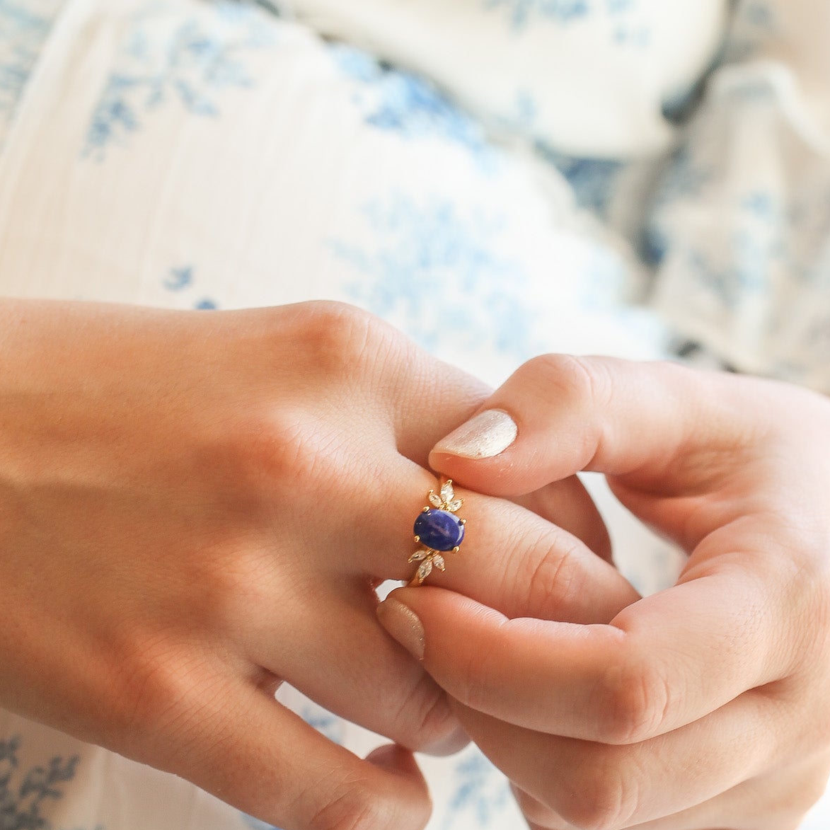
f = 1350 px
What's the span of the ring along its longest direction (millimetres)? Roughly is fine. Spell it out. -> Eighteen millimetres
